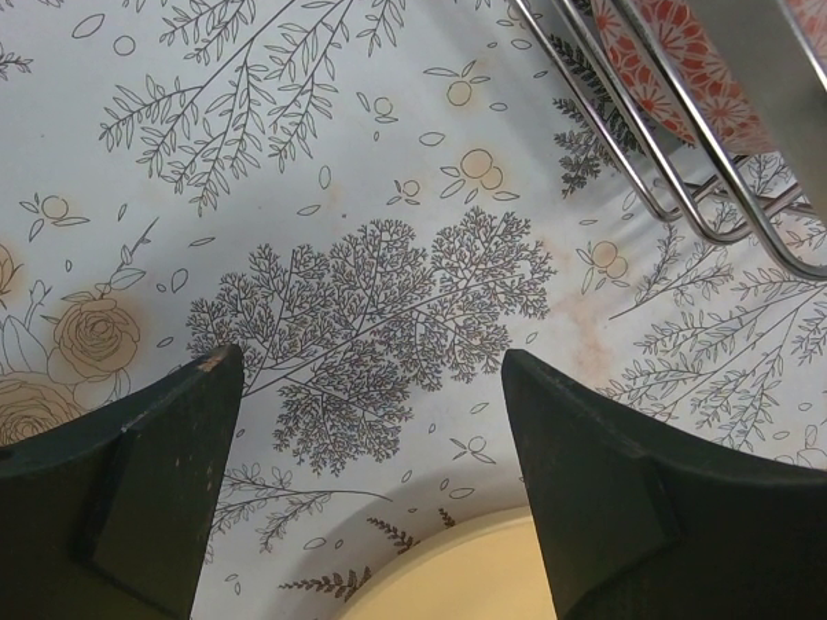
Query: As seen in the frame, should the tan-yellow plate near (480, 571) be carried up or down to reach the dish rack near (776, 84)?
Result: Up.
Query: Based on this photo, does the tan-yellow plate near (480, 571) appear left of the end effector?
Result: Nope.
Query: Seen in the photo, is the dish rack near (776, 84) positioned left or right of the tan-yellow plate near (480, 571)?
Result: Right.
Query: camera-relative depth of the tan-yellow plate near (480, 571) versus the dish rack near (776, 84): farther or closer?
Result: Farther.
